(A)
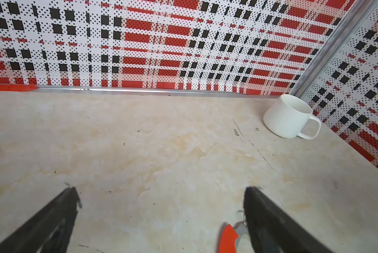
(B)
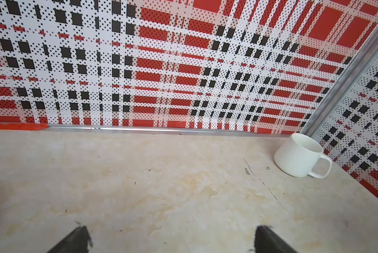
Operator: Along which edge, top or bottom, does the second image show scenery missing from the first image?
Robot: Top.
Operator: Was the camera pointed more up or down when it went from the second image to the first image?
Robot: Down.
